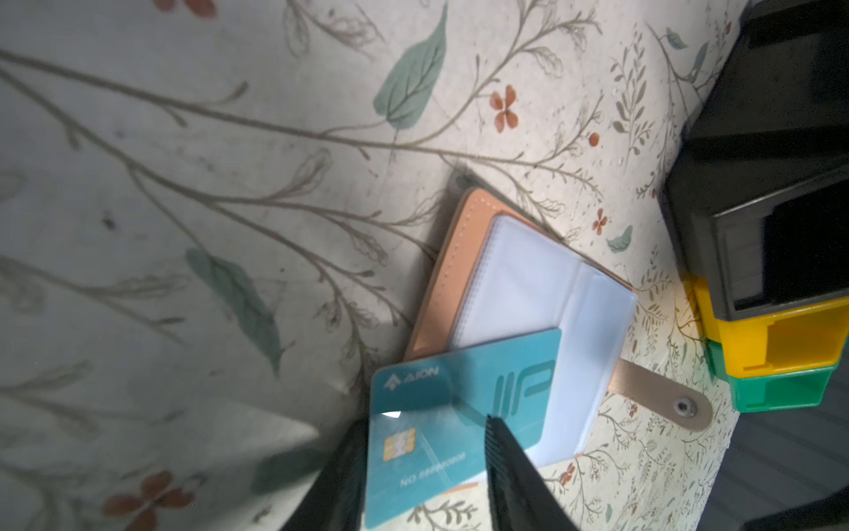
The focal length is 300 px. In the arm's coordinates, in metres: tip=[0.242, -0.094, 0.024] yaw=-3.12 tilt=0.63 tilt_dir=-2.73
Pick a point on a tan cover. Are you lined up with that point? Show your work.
Tan cover: pixel (443, 275)
Going straight down, the gripper lands at: (418, 426)
Offset right in the image ≈ 0.011 m
Offset up in the image ≈ 0.046 m
Image right, in the arm's axes = (cos(yaw), sin(yaw)) = (cos(-3.12), sin(-3.12)) = (-1.000, -0.022)
Image up, in the arm's axes = (-sin(yaw), cos(yaw)) = (0.022, -1.000)
Move = offset right * image right + offset up * image up = 0.011 * (-1.000, -0.022) + 0.046 * (0.022, -1.000) = (-0.010, -0.046) m
New position = tip + move = (0.242, -0.094) + (-0.010, -0.046) = (0.232, -0.140) m
Distance to move = sqrt((-0.010)^2 + (-0.046)^2) = 0.047 m
Lined up (within 0.02 m)? 0.047 >= 0.02, so no
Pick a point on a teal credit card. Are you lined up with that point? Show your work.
Teal credit card: pixel (463, 386)
Going straight down, the gripper lands at: (418, 426)
Offset right in the image ≈ 0.018 m
Offset up in the image ≈ 0.008 m
Image right, in the arm's axes = (cos(yaw), sin(yaw)) = (cos(-3.12), sin(-3.12)) = (-1.000, -0.022)
Image up, in the arm's axes = (-sin(yaw), cos(yaw)) = (0.022, -1.000)
Move = offset right * image right + offset up * image up = 0.018 * (-1.000, -0.022) + 0.008 * (0.022, -1.000) = (-0.018, -0.008) m
New position = tip + move = (0.242, -0.094) + (-0.018, -0.008) = (0.224, -0.102) m
Distance to move = sqrt((-0.018)^2 + (-0.008)^2) = 0.01970 m
Lined up (within 0.02 m)? 0.01970 < 0.02, so yes
